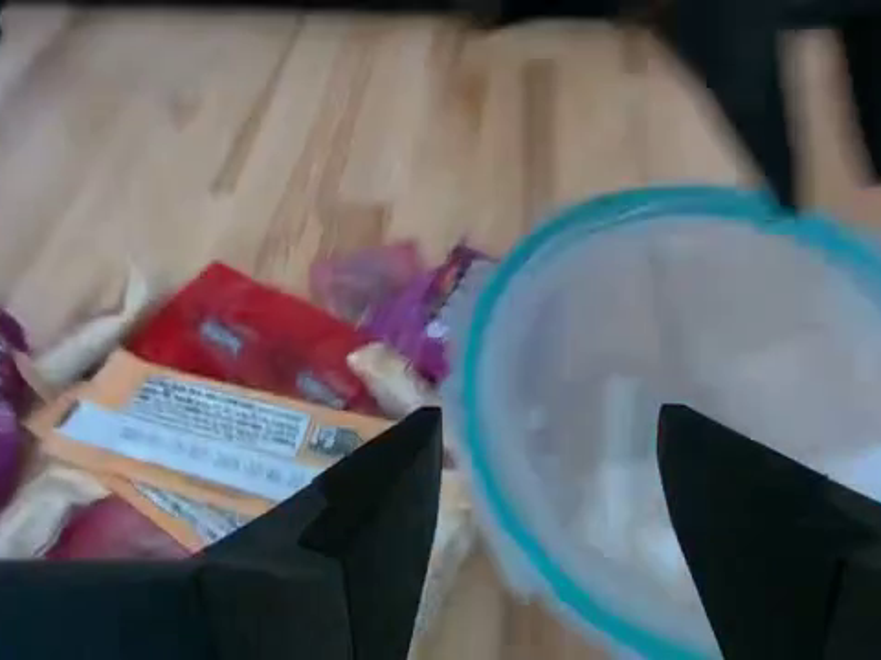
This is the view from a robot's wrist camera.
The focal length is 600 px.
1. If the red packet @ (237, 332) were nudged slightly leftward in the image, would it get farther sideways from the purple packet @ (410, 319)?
yes
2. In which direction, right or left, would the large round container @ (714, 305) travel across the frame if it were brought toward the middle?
left
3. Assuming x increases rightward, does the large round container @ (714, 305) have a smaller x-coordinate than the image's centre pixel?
no
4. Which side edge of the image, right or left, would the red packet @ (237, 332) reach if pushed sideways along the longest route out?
right
